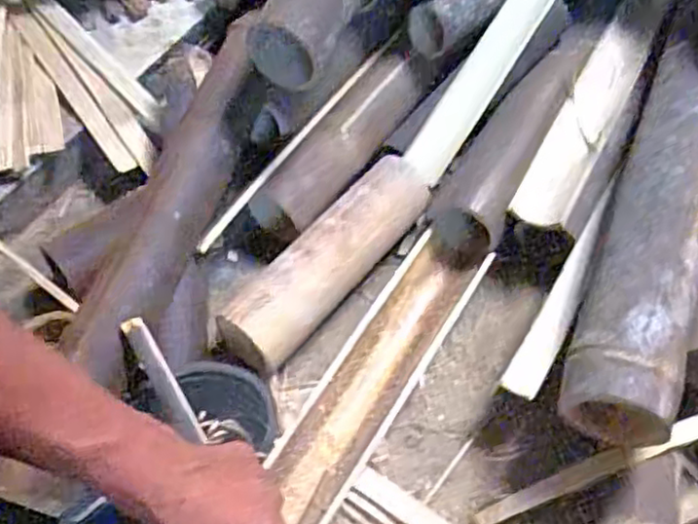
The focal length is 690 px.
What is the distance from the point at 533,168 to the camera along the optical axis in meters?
0.707

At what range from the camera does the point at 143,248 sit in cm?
60.1

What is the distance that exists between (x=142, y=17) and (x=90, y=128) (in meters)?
0.165

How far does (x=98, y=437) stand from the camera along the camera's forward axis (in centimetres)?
40.9

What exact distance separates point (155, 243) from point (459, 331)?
30.0 cm

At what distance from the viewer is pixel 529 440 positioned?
1.999 feet

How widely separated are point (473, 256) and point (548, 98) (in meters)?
0.200

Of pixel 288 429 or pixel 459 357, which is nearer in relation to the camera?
pixel 288 429

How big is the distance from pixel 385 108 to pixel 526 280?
0.228 meters

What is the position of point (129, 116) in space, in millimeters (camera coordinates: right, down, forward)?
(-228, -152, 715)

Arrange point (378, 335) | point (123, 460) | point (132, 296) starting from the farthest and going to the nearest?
point (378, 335) > point (132, 296) > point (123, 460)

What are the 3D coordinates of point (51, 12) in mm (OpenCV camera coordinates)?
(-305, -256, 700)

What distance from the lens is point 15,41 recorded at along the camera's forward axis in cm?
67.1

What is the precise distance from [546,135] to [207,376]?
424mm

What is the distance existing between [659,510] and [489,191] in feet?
1.064

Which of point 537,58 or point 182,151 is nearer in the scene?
point 182,151

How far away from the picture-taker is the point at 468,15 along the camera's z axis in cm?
73.8

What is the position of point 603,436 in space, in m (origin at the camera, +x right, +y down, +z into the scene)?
(0.209, 0.144, 0.579)

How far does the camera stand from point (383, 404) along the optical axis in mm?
619

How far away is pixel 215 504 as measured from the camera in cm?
45.2

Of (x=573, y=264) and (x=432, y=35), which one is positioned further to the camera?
(x=432, y=35)

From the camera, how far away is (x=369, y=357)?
2.094ft

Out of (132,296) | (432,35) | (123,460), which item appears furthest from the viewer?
(432,35)
